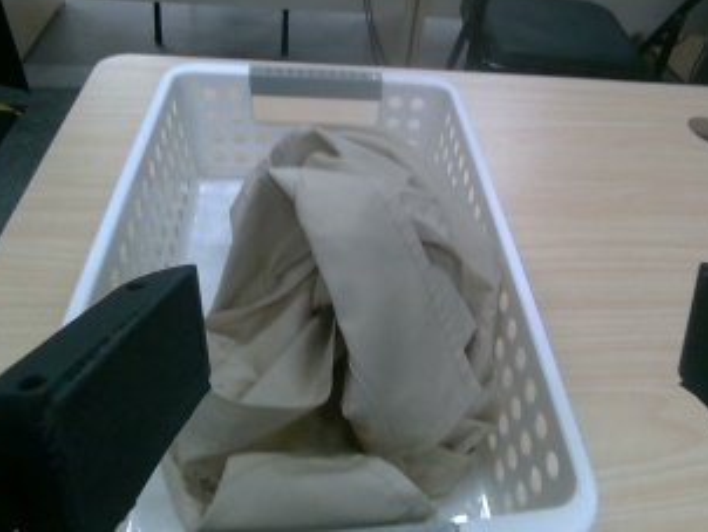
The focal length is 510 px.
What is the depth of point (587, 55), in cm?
108.9
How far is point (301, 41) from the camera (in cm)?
179.0
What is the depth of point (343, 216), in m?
0.163
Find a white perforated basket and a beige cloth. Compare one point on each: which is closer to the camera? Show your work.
White perforated basket: pixel (226, 108), depth ≈ 31.3 cm
Beige cloth: pixel (341, 423), depth ≈ 16.9 cm
Compare the depths: 16.9 < 31.3
Closer to the camera: beige cloth
